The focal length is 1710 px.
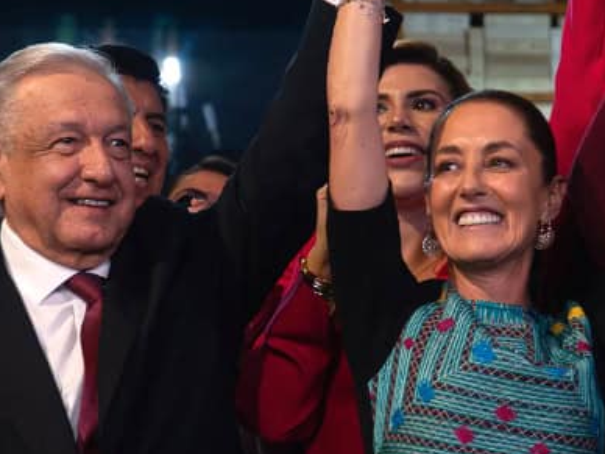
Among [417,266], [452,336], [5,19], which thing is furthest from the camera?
[5,19]

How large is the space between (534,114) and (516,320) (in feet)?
0.95

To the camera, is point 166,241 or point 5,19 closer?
point 166,241

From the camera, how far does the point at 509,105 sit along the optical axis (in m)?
2.17

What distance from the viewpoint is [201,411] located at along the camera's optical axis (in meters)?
2.10

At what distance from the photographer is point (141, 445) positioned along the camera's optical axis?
2.04 m

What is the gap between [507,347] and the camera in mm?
2011

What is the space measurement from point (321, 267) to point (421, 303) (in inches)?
7.4

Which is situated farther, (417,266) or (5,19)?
(5,19)

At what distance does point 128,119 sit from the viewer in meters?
2.22

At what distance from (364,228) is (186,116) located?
5.51 m

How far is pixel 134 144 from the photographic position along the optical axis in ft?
9.59

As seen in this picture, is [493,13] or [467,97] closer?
[467,97]

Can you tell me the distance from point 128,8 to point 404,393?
5.86 m

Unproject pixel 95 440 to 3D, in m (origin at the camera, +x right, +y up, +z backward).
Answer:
(-0.24, -0.25, -2.03)

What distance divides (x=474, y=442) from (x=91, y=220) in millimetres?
550

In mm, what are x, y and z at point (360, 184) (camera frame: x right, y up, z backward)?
(71, 51, -2085)

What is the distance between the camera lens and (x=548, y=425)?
77.2 inches

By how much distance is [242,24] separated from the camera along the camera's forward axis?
7.68m

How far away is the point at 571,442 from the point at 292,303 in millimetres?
472

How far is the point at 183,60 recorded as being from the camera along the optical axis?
7615 mm

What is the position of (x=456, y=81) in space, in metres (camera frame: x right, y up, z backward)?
(0.24, 0.23, -2.71)

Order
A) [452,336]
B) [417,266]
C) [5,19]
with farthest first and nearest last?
[5,19] > [417,266] > [452,336]
